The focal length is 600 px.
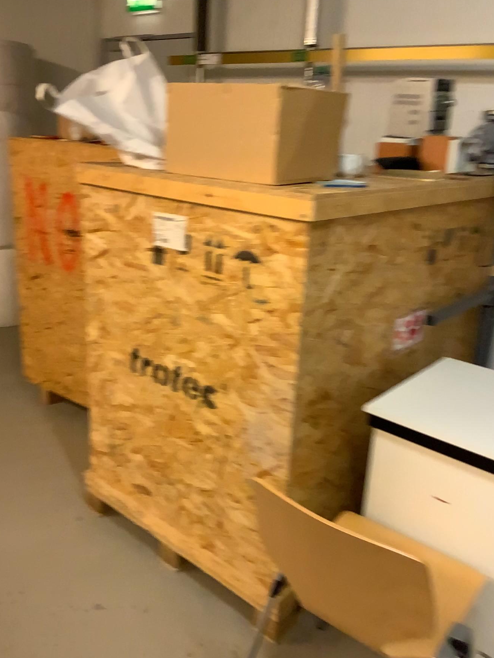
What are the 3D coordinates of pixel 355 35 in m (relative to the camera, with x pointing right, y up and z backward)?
(0.63, 1.71, -3.50)

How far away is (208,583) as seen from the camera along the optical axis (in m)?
2.10

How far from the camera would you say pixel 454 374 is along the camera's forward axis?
2060 millimetres

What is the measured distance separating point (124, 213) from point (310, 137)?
636 mm

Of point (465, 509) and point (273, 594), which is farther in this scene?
point (273, 594)

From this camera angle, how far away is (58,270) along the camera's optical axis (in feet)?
9.59

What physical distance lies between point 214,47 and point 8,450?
9.85 feet

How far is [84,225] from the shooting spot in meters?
2.08

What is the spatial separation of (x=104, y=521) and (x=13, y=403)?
116 centimetres

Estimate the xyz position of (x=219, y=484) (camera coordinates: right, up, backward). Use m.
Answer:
(-0.09, -0.49, -1.91)

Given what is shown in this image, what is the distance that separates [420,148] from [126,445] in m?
1.62

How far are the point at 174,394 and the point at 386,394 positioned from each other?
0.68 meters

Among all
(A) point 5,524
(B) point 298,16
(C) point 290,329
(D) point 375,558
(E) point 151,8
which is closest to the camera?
(D) point 375,558

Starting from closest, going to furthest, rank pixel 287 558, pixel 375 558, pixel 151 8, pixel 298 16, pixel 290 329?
1. pixel 375 558
2. pixel 287 558
3. pixel 290 329
4. pixel 298 16
5. pixel 151 8

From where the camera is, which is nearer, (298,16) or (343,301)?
(343,301)

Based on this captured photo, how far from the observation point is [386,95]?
3463 mm

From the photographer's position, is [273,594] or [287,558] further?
[273,594]

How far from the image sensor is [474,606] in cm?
170

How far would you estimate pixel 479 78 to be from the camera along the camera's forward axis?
3.13m

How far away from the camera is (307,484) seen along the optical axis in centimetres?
193

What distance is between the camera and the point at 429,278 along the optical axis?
2.26m

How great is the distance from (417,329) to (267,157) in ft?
3.32

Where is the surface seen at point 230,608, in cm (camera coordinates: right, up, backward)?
(-5, -93, -201)
